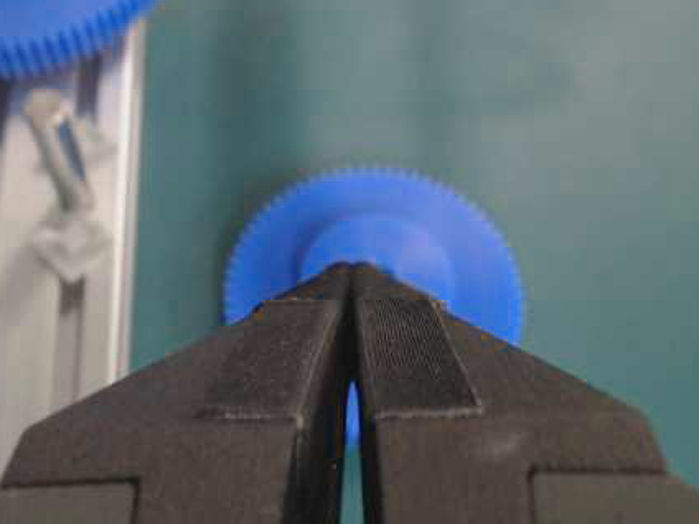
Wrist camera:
(1) How far is the silvery pin @ (x=61, y=149) located from the spot at pixel (x=564, y=396)?
1: 24.6 centimeters 2: 34.9 centimeters 3: 17.3 centimeters 4: 49.7 centimeters
Solution: 1
(2) Please tell me the depth of the spot at pixel (x=9, y=17) as seen from the camera.
1: 35.7 centimeters 2: 54.6 centimeters 3: 23.3 centimeters
Solution: 1
(3) Can you tell if the silvery pin @ (x=61, y=149) is more than 20 centimeters away from the camera?
1: No 2: Yes
Solution: 2
(4) I'm trying to figure out if the spot at pixel (x=312, y=12) or the spot at pixel (x=312, y=243) is closer to the camera. Which?
1: the spot at pixel (x=312, y=243) 2: the spot at pixel (x=312, y=12)
Solution: 1
